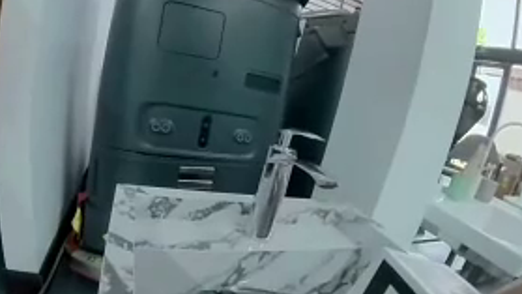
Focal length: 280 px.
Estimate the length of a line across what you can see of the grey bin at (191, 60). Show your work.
True size ≈ 51.7 cm
Opposite edges: (100, 84), (285, 103)
Apparent size = √((285 - 100)² + (103 - 84)²) = 186 px
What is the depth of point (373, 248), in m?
0.455
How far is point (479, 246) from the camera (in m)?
0.534
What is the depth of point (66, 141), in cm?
87.3
